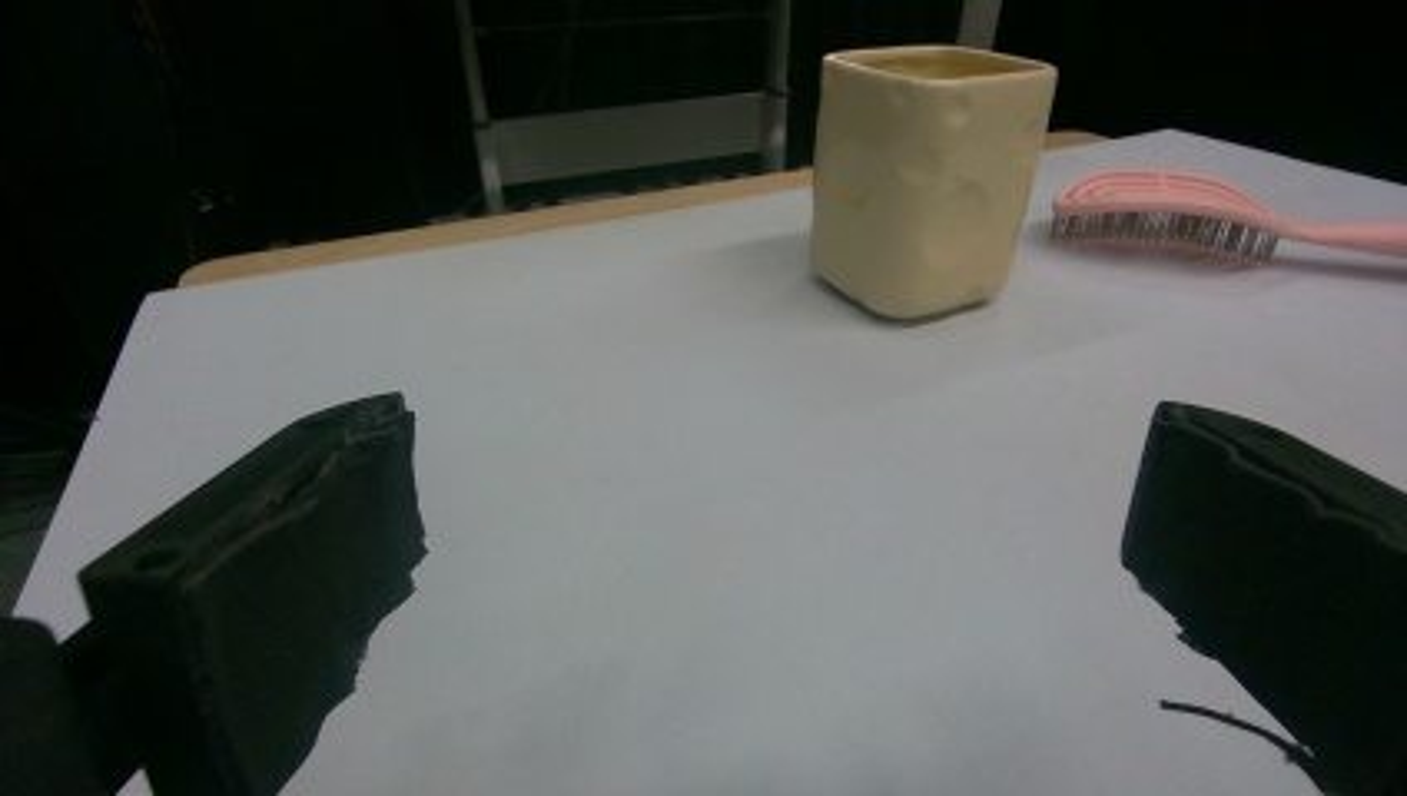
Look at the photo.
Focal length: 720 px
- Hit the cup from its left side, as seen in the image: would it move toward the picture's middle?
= no
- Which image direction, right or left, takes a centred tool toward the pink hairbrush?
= right
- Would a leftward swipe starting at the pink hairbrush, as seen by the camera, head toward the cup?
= yes
